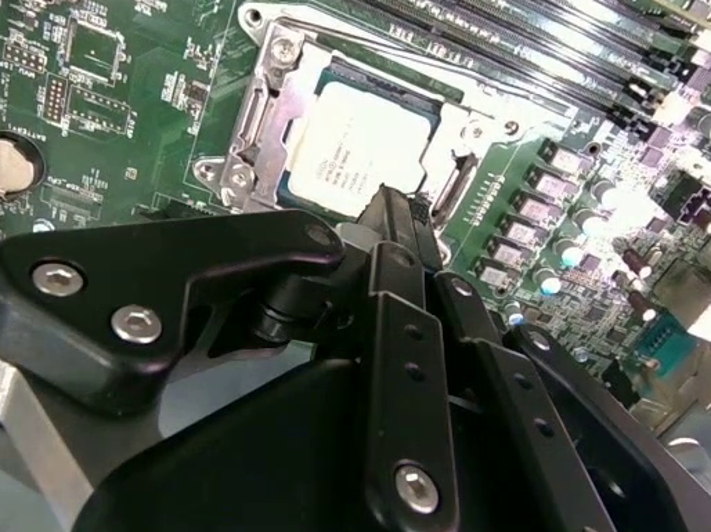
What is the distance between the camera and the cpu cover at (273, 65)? 0.174 meters
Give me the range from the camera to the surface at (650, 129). 0.175 meters
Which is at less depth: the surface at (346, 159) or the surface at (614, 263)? The surface at (346, 159)
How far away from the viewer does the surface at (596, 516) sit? 0.070 meters
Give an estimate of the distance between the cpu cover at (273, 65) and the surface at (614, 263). 0.153 meters
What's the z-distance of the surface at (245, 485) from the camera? 0.064 meters
